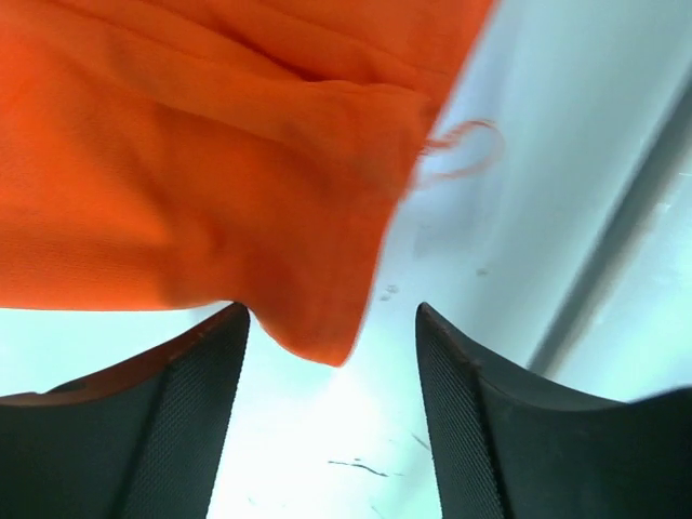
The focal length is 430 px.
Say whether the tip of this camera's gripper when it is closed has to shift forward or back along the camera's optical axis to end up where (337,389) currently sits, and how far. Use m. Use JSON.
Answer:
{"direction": "forward", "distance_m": 0.048}

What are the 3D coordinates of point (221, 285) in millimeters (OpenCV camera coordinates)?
(-44, 9, 151)

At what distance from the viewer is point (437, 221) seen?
15.5 cm

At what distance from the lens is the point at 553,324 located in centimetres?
19.0

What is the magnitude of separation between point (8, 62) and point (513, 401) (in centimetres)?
14.8

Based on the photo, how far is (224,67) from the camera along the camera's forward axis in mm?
118

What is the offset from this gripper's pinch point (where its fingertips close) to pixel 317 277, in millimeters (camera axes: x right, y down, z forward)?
(-4, -11, 2)

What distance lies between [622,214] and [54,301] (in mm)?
209

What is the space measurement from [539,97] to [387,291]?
0.09m

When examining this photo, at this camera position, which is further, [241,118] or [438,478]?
[241,118]

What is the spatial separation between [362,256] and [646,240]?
0.11 meters

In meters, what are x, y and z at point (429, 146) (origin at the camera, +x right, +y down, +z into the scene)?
(0.028, -0.038, 0.139)

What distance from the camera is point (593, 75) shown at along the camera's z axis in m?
0.13

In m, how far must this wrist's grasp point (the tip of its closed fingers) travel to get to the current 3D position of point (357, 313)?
0.01

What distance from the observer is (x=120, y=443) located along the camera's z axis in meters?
0.06

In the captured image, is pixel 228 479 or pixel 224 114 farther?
pixel 228 479

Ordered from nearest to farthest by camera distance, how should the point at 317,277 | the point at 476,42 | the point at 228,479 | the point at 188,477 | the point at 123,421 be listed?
the point at 123,421, the point at 188,477, the point at 476,42, the point at 317,277, the point at 228,479

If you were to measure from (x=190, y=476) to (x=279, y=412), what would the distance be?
0.386 feet

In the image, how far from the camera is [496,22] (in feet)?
0.40

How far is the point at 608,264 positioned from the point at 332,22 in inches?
5.66

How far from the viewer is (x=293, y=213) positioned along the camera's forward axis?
143mm

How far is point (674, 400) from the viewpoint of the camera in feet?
0.10

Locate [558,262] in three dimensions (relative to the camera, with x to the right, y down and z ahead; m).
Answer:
(0.088, 0.001, 0.171)

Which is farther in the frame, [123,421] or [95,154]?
[95,154]

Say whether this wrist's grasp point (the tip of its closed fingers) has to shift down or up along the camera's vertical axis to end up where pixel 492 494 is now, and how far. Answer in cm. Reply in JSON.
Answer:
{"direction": "down", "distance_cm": 2.0}

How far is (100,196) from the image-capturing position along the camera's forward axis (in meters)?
0.13

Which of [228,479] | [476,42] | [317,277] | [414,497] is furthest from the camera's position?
[414,497]
